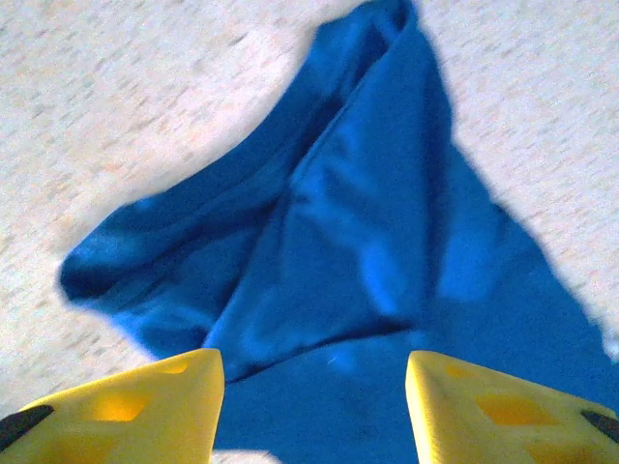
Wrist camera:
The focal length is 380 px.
Euclidean distance, fingertips → the cloth at <342, 246>, in centimeters? Just the number.
=> 12
